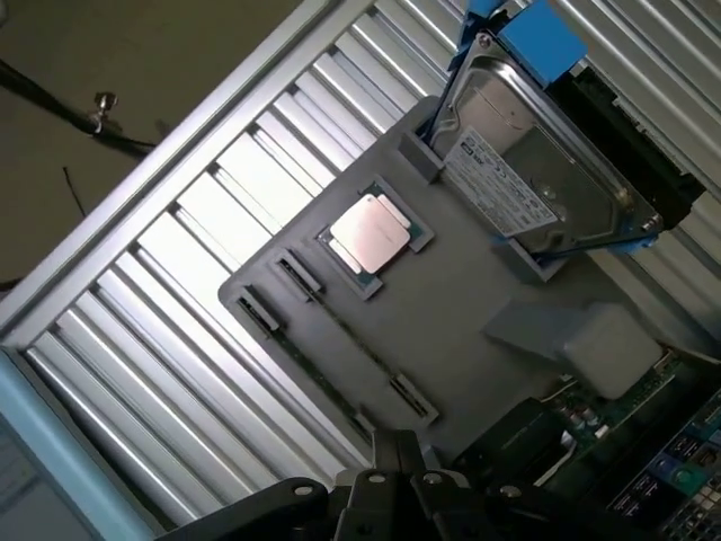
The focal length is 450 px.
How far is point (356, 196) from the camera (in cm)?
30.6
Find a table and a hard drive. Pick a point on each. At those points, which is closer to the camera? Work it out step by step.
Table: pixel (227, 213), depth: about 31.4 cm
Hard drive: pixel (540, 169), depth: about 18.8 cm
Compare the depths: 18.8 < 31.4
Answer: hard drive
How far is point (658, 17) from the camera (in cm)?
31.9
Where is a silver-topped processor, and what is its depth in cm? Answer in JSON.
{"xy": [372, 232], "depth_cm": 29.1}
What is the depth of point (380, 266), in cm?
29.2
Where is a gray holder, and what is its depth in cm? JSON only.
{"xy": [473, 338], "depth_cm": 30.3}
